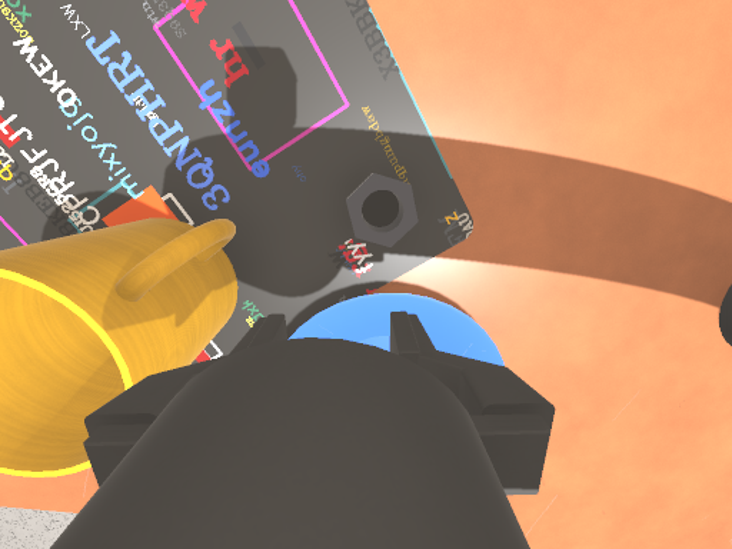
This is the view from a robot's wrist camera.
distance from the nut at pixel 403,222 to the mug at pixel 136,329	13.9 cm
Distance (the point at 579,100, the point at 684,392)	24.7 cm
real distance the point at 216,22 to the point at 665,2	24.8 cm
